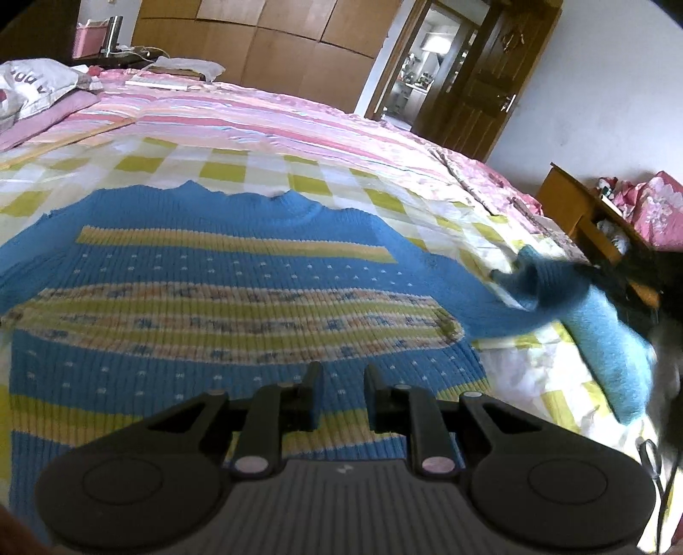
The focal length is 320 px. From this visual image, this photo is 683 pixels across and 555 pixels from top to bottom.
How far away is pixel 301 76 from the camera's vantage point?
1744 mm

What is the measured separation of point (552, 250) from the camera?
67.5 centimetres

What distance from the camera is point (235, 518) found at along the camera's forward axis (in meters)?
0.043

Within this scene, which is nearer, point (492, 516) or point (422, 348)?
point (492, 516)

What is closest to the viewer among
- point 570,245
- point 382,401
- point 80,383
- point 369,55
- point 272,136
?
point 382,401

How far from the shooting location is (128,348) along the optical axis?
6.01 inches

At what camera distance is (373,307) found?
257 mm

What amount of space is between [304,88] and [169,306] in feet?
7.067

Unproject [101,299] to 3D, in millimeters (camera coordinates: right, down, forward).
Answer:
(-155, 2, 162)

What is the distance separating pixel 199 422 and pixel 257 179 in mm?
349

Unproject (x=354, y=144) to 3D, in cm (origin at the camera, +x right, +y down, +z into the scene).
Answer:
(2.6, -35.5, 68.6)

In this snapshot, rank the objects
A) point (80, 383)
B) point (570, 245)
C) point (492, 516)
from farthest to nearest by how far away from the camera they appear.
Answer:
point (570, 245) > point (80, 383) > point (492, 516)

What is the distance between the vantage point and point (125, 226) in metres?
0.208

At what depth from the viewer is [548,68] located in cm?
158.8

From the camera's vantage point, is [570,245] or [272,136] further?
[570,245]

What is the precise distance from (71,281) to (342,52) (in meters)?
2.224

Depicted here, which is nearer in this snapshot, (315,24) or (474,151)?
(315,24)

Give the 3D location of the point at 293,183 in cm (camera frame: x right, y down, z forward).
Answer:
(-6.4, -14.4, 38.9)

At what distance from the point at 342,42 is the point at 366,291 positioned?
2.153 meters

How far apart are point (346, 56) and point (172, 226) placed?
2143 millimetres

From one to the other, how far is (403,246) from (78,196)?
35.5 cm

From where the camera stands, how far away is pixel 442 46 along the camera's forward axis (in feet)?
11.146

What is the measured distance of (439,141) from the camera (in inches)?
113.46
